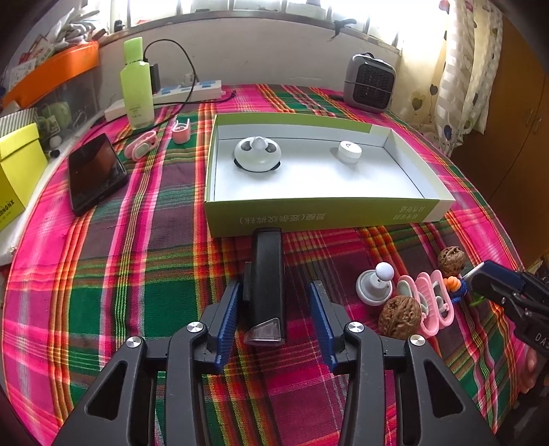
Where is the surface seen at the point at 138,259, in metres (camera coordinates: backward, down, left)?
(-0.131, 0.019, 0.099)

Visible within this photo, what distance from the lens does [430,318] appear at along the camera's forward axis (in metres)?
0.11

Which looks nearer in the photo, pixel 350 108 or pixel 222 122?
pixel 222 122

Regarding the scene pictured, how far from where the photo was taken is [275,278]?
0.361ft

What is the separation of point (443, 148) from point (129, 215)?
76.4 centimetres

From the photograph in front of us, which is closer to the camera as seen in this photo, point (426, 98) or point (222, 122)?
point (222, 122)

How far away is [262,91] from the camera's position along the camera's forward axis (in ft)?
1.27

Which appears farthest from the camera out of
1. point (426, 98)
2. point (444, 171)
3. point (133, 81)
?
point (426, 98)

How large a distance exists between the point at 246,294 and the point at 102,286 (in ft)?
0.36

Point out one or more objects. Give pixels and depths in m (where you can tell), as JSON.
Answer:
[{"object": "grey heater", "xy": [369, 82], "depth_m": 0.336}, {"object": "power strip", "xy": [178, 95], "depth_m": 0.307}, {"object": "white cap", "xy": [348, 152], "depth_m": 0.212}, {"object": "green-and-white box", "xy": [319, 219], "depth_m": 0.150}, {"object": "green bottle", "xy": [136, 93], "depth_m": 0.211}, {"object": "black phone", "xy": [95, 171]}]

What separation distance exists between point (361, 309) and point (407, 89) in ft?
2.55

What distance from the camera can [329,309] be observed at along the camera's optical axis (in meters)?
0.09

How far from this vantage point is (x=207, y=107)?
302mm

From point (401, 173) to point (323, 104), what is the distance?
0.25 meters

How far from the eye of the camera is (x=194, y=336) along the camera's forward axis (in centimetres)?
7.1

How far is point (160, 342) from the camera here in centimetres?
6.8

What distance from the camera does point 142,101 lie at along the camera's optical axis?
0.23 meters

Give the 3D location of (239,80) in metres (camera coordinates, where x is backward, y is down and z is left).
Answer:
(-0.469, -0.425, 0.097)
